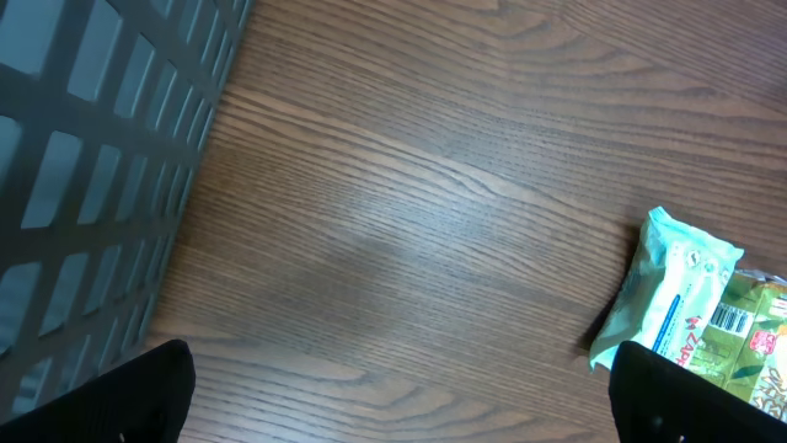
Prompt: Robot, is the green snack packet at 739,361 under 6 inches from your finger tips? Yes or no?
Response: no

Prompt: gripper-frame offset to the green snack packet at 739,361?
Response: right 10.8 inches, down 6.5 inches and forward 6.5 inches

